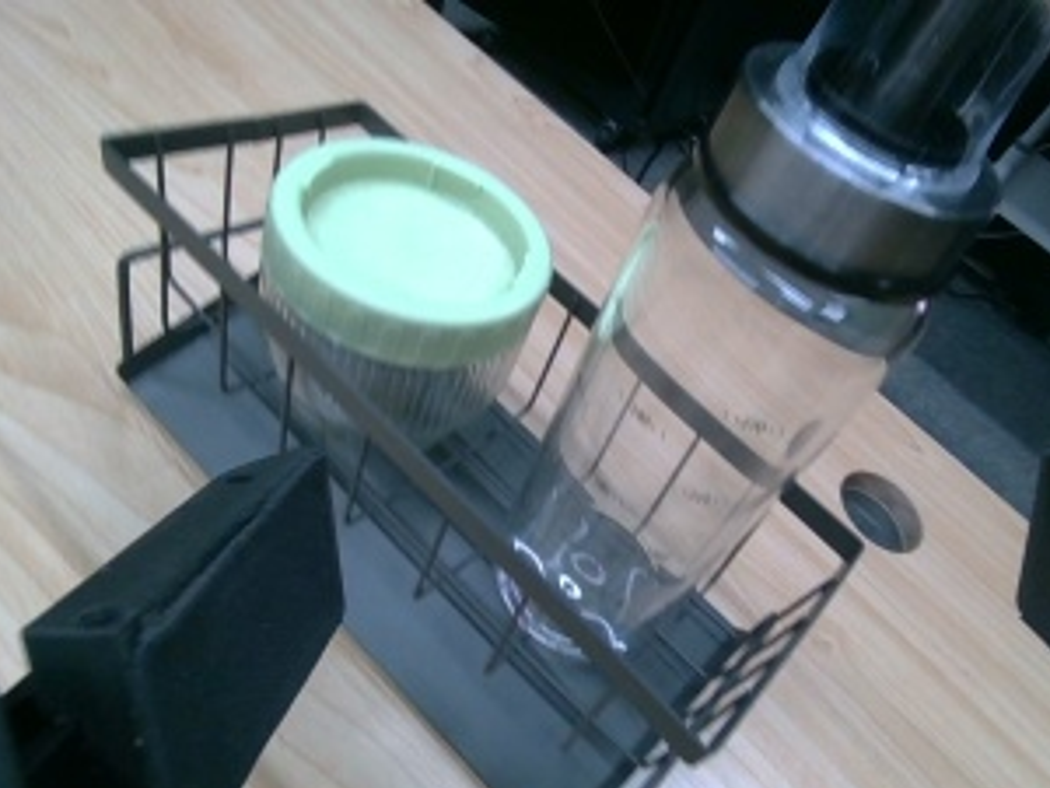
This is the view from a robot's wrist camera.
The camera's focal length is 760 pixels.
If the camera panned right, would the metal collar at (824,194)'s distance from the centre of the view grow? no
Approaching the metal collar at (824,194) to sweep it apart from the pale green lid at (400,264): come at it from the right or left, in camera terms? left
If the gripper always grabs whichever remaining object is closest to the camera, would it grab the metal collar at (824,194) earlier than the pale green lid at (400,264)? yes
